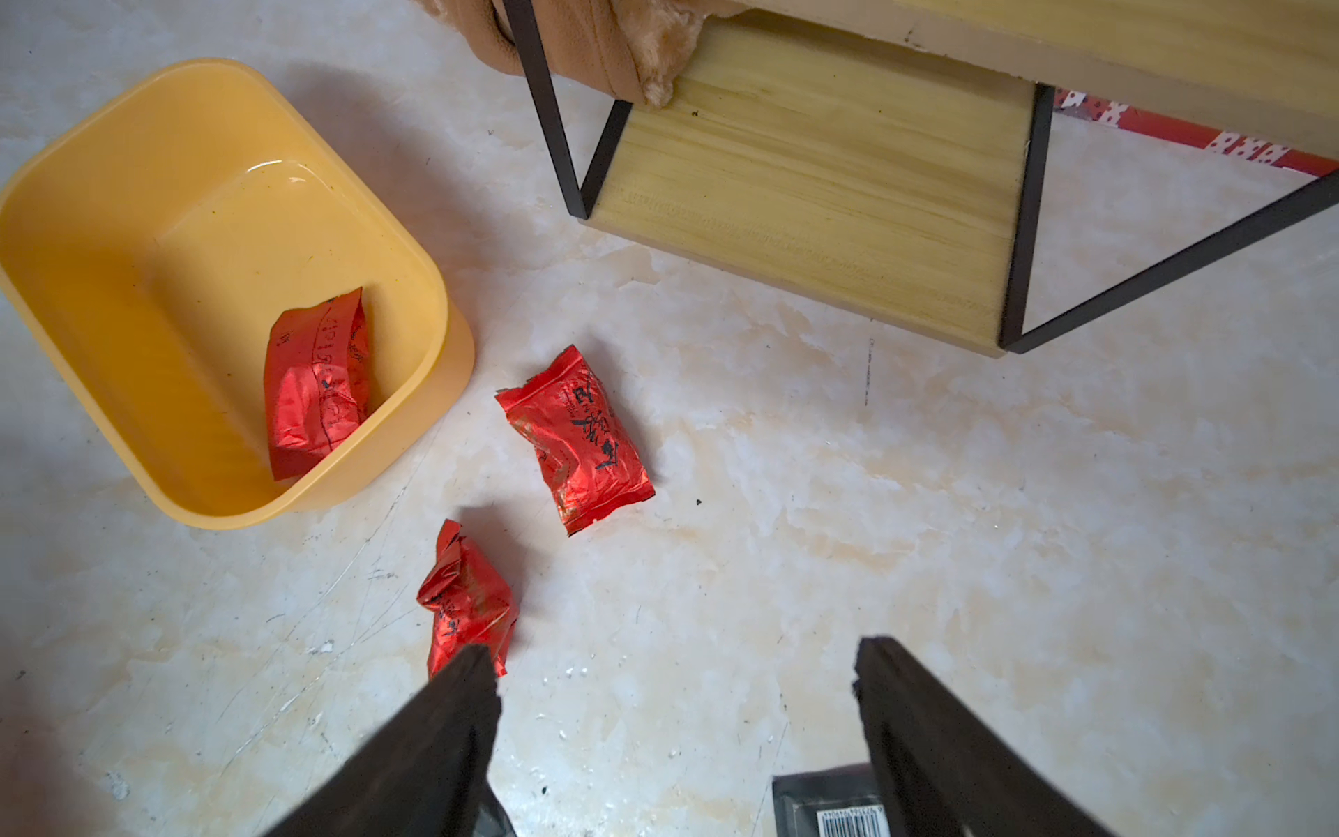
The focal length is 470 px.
On the screen, which way vertically is the red tea bag near (467, 594) from the red packet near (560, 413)? Up or down? Answer: down
Do you think the red packet is narrow enough for the gripper fingers if they open to 33 mm? Answer: no
